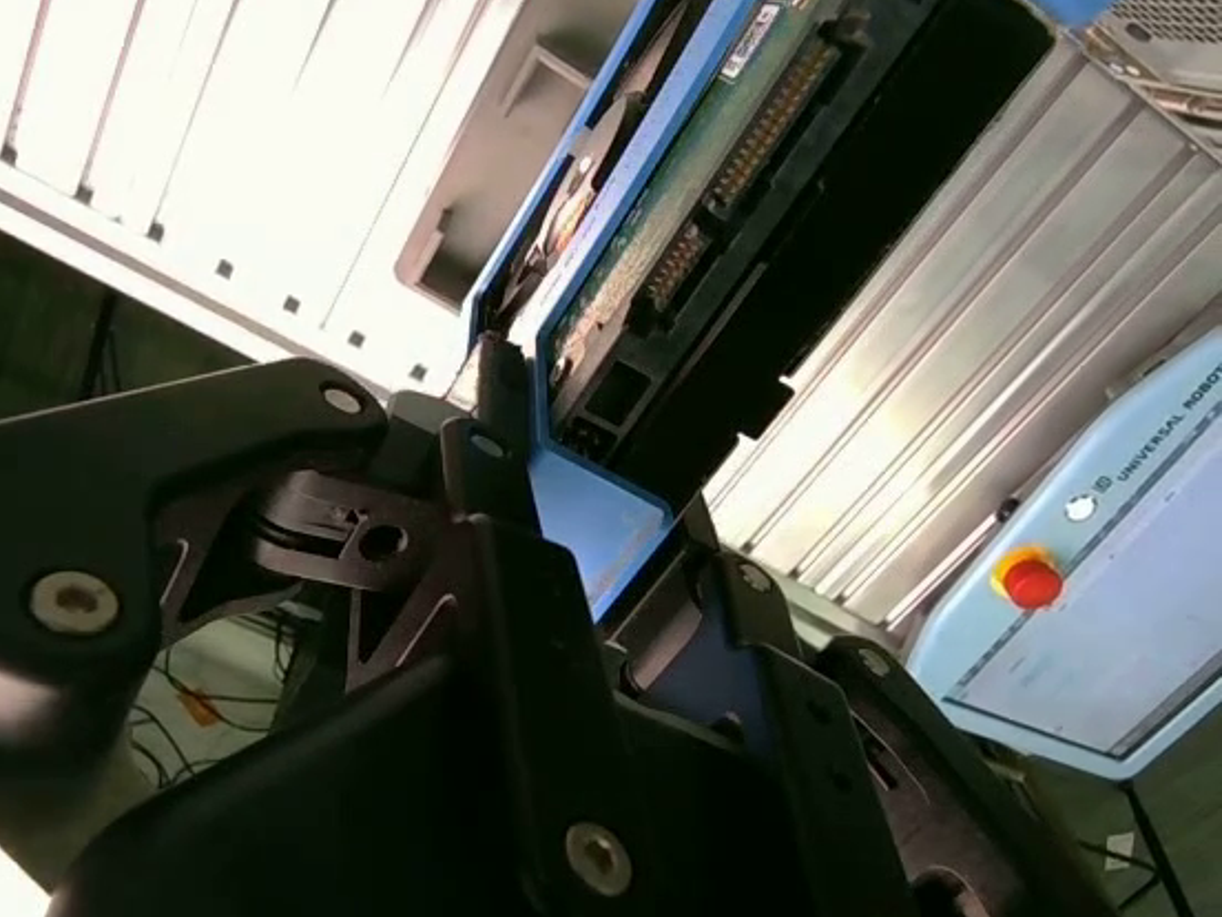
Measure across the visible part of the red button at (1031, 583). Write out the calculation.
True size: about 3.1 cm
Opposite edges: (1013, 565), (1052, 604)
Size in pixels = sqrt((1052 - 1013)^2 + (604 - 565)^2) = 55 px
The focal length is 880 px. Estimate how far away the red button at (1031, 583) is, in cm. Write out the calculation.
Distance from the camera = focal length * true size / size in pixels = 880 * 3.1 / 55 = 49.6 cm
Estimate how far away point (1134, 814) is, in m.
1.80
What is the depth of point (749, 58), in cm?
12.5
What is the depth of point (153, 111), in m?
0.44
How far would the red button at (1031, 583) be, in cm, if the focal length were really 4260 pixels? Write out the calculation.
Distance from the camera = focal length * true size / size in pixels = 4260 * 3.1 / 55 = 240.1 cm
